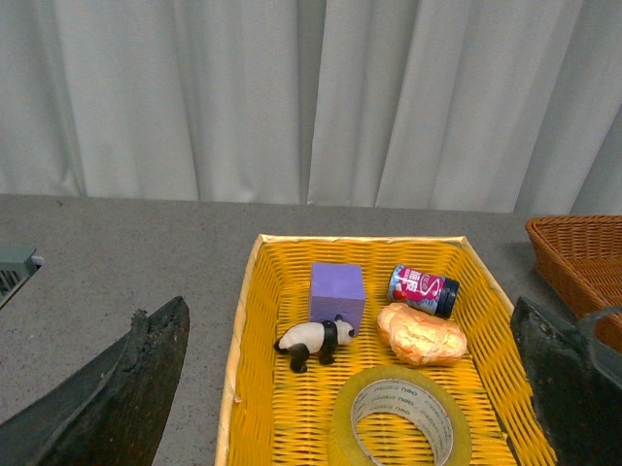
Seen from the camera, the bright yellow woven tray located at (243, 341) lies at a depth of thirty-six centimetres.
Between the point at (361, 350) and the point at (599, 73), the object deeper in the scene is the point at (599, 73).
In this image, the depth of the point at (258, 249) is roughly forty-nine centimetres.
By my estimate, the point at (151, 201) is seventy centimetres from the camera.
Depth comparison of the point at (205, 294) and the point at (227, 157): the farther is the point at (227, 157).
From the viewpoint of this photo, the point at (267, 295) is forty-seven centimetres away.
